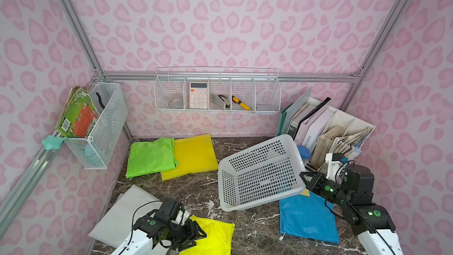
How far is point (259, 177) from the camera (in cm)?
93.6
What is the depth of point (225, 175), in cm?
96.3
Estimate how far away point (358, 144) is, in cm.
83.2
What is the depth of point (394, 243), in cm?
45.0
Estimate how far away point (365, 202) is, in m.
0.533
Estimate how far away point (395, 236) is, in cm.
46.0
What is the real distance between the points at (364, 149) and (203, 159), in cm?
76.7
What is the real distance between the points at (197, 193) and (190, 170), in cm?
12.9
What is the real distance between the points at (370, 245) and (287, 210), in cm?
45.8
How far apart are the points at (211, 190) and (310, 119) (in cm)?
54.3
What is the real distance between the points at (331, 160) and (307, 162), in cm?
46.2
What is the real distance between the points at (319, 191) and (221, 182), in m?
0.401
